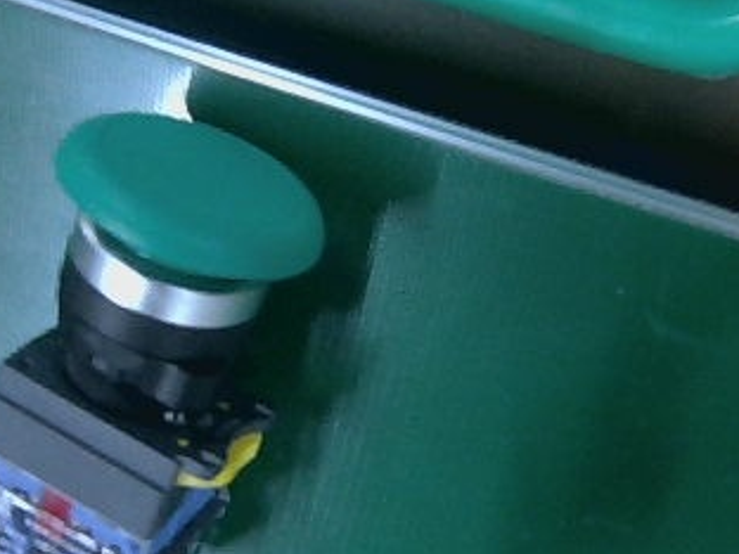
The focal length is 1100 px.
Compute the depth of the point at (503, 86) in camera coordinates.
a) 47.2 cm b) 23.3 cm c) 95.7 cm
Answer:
b
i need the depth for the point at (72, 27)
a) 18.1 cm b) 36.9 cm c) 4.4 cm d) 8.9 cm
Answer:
a
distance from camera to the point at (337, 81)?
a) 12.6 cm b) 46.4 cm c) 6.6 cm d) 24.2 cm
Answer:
d
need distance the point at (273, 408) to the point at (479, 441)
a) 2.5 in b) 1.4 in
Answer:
b
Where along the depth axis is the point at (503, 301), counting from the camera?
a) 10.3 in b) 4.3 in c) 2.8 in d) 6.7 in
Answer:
d
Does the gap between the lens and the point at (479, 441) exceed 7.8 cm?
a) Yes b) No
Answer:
a
